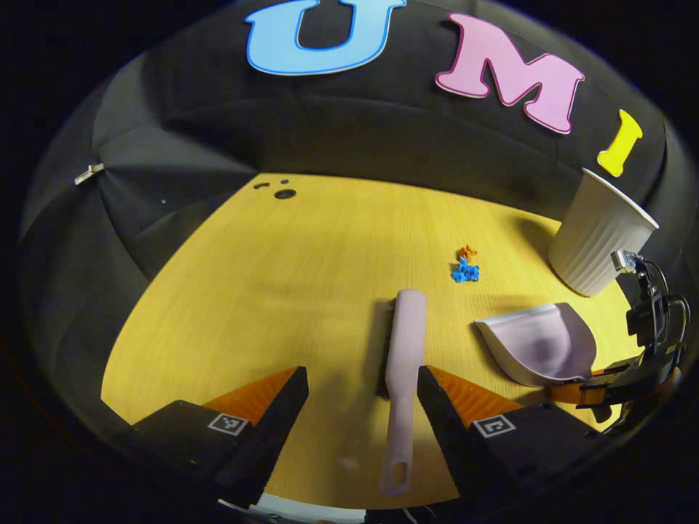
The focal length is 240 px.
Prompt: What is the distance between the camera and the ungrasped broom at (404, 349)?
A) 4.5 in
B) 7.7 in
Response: B) 7.7 in

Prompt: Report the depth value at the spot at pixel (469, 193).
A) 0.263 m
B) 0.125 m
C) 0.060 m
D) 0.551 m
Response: D) 0.551 m

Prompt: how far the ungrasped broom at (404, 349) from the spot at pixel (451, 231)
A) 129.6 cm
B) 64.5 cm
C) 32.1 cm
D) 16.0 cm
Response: C) 32.1 cm

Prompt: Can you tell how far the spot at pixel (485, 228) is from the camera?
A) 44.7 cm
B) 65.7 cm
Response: A) 44.7 cm

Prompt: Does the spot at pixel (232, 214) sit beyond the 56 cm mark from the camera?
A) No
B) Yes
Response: A) No

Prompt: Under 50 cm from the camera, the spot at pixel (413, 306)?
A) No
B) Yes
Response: B) Yes

